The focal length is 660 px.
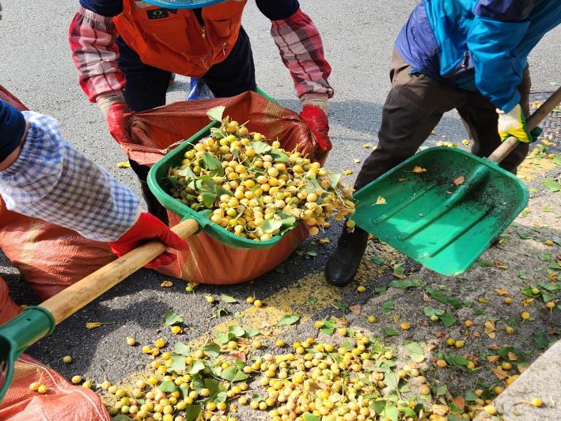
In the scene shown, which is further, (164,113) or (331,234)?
(331,234)

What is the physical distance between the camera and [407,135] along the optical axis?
129 inches

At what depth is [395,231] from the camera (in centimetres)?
308

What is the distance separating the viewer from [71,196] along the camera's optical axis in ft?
6.04

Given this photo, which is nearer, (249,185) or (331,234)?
(249,185)

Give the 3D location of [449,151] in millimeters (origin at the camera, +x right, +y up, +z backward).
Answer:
(825, 291, -3319)

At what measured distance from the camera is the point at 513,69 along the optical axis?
2.86 metres

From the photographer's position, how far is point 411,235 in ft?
10.1

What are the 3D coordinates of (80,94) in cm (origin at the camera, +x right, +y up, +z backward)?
(-146, 85, -475)

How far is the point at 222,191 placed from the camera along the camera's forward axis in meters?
2.73

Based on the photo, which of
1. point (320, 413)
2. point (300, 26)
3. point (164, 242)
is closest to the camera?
point (164, 242)

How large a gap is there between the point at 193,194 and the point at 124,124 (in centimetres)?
56

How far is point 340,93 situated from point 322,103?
2.03m

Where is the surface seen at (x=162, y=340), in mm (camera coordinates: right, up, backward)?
(-527, -581, -2940)

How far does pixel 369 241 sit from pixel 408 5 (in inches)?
150

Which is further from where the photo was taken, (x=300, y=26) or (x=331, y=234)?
(x=331, y=234)

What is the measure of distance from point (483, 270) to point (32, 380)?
7.57 feet

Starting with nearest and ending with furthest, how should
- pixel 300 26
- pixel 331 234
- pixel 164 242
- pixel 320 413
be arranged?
1. pixel 164 242
2. pixel 320 413
3. pixel 300 26
4. pixel 331 234

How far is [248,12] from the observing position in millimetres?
6224

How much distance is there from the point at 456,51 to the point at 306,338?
1.46 m

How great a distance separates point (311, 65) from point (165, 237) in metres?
1.45

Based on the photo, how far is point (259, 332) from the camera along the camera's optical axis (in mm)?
3067

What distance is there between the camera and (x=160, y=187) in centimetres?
273
